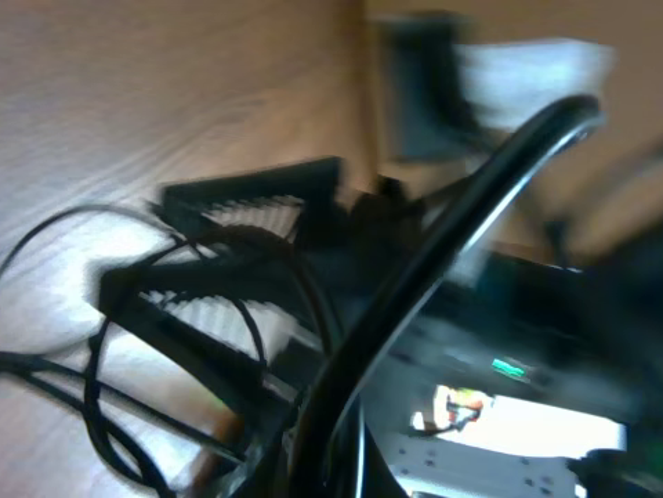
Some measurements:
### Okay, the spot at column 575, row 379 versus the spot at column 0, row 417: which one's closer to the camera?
the spot at column 575, row 379

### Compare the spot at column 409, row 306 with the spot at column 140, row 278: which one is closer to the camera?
the spot at column 409, row 306

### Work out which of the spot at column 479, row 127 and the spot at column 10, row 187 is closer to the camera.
the spot at column 479, row 127

